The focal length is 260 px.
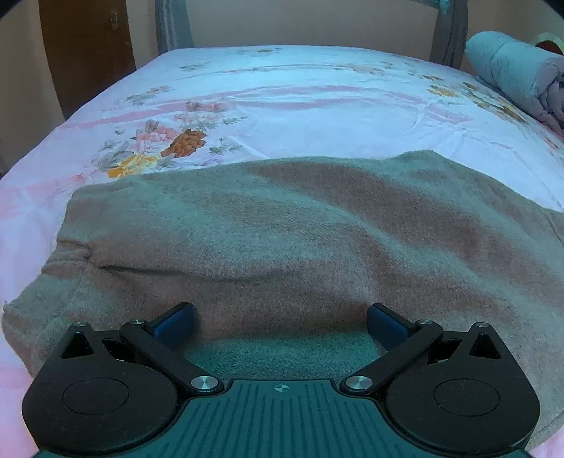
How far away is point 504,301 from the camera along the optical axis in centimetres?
13.1

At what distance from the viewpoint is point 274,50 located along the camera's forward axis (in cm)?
73.0

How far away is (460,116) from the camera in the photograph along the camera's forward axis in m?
0.362

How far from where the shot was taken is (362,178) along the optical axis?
19.0 centimetres

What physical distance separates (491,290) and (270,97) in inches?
15.27

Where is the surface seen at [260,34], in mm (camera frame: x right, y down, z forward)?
(-125, -1204, 1156)

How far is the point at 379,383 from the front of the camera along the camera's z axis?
0.200 feet

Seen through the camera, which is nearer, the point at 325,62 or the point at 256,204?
the point at 256,204

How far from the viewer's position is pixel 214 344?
0.124 m

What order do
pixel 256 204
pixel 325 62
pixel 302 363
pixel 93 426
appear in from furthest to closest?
pixel 325 62, pixel 256 204, pixel 302 363, pixel 93 426

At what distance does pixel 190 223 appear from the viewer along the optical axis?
5.97 inches

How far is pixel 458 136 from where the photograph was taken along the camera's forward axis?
11.87 inches

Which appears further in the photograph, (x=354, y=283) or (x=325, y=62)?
(x=325, y=62)

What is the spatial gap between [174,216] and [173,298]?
0.052 m

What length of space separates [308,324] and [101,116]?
531mm

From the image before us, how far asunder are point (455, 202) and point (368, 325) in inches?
5.23

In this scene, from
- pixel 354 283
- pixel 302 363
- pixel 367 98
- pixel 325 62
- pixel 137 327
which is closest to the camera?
pixel 137 327

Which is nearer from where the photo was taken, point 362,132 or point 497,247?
point 497,247

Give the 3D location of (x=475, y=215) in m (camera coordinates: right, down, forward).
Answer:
(0.160, -0.024, 0.175)

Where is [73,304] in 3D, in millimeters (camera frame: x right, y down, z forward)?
(-129, 37, 122)

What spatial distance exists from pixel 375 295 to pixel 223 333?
8.4 cm

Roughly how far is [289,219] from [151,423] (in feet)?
0.445

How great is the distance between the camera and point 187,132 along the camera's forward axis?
308 mm
